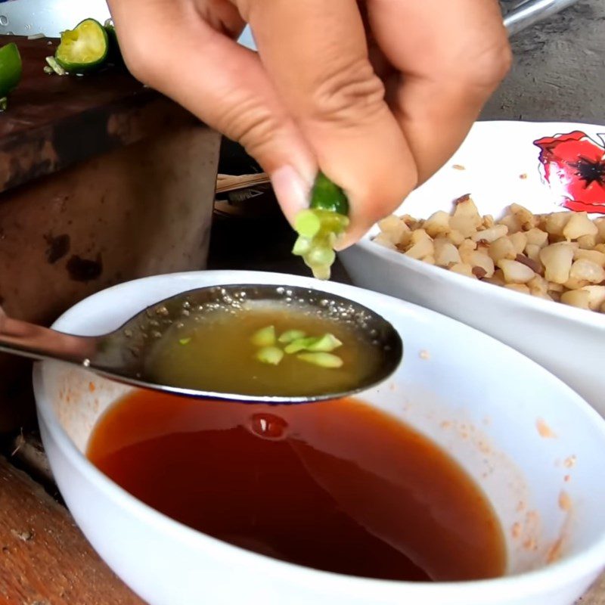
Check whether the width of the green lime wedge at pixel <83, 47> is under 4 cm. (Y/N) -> Y
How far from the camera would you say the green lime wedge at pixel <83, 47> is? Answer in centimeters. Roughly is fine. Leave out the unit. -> 47
